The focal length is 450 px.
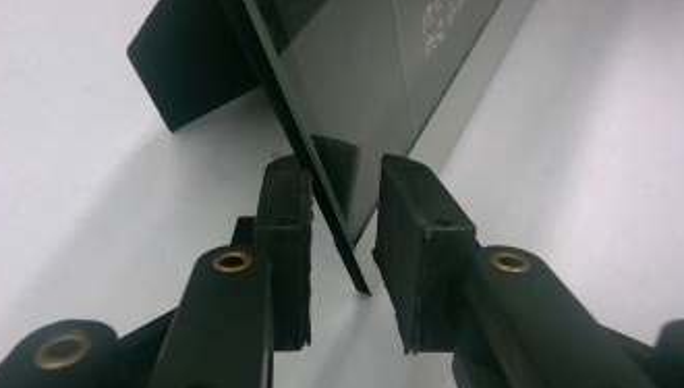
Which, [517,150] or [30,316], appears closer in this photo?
[30,316]

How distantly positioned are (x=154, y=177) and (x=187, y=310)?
4.24 inches

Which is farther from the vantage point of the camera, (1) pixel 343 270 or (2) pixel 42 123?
(2) pixel 42 123

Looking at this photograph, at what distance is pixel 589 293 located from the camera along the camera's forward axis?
134mm

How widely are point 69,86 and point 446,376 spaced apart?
0.593ft

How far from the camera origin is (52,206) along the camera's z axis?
152 millimetres

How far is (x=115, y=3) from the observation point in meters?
0.207

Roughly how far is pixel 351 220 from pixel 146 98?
0.386 feet

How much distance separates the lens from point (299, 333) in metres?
0.084

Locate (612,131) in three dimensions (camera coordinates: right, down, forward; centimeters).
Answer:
(9.4, -2.2, 16.4)

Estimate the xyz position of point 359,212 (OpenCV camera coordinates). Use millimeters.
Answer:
(4, 4, 105)

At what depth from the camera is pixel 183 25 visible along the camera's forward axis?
15.0 centimetres

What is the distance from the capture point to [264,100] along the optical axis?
0.175 meters

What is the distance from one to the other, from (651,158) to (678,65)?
0.048 metres

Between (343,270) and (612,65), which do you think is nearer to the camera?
(343,270)

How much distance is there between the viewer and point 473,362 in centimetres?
7.8

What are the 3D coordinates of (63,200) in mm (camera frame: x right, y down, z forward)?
(-99, 2, 154)

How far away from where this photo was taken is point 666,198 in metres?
0.150

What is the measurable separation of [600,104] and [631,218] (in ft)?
0.153

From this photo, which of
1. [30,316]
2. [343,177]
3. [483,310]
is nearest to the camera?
[483,310]

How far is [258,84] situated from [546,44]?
0.116 metres

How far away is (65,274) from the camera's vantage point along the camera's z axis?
0.139 metres

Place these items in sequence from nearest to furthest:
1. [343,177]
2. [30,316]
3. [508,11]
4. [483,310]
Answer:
[483,310] → [343,177] → [30,316] → [508,11]
